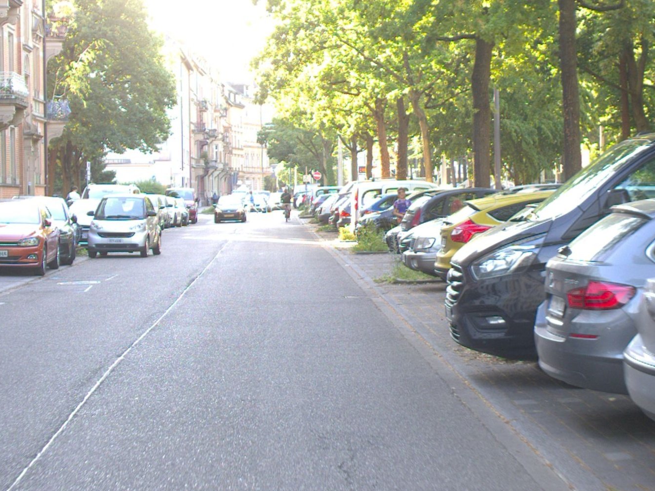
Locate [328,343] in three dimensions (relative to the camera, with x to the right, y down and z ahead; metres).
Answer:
(0.01, 1.01, 17.46)

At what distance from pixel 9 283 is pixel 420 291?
785 centimetres

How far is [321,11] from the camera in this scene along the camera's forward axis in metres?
52.6

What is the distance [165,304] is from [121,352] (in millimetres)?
6752

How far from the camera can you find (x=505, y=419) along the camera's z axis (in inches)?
462

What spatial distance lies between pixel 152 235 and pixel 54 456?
103 feet

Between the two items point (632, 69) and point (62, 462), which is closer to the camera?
point (62, 462)

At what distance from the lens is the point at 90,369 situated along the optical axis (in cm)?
1498

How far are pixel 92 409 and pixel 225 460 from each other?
2.50m

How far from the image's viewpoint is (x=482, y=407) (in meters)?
12.4

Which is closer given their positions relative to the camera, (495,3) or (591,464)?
(591,464)

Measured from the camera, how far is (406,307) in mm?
22510

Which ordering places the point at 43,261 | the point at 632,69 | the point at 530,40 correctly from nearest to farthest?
the point at 43,261
the point at 530,40
the point at 632,69

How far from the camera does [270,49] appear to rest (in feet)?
215

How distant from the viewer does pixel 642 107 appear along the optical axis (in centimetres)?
5221

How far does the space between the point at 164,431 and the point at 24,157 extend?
178ft

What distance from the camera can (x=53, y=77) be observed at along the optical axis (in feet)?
236

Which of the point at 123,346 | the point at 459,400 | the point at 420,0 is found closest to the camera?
the point at 459,400

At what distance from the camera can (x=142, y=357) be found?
15904 millimetres

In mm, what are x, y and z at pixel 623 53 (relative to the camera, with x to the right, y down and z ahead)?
(9014, -5820, 51402)

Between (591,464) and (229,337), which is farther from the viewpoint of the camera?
(229,337)

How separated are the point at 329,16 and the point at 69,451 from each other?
142ft

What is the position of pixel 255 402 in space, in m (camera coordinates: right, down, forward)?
(-0.54, 1.16, 12.59)
